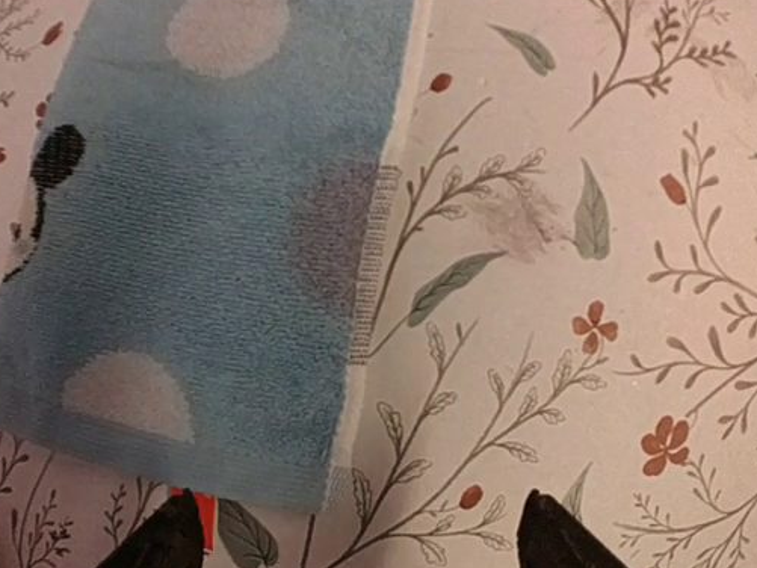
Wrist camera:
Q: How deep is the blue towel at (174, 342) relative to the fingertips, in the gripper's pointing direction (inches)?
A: Close to 2.3 inches.
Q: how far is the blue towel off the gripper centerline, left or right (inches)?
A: Just about 2.2 inches to the left.
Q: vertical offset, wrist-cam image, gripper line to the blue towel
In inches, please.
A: 0.1 inches up.
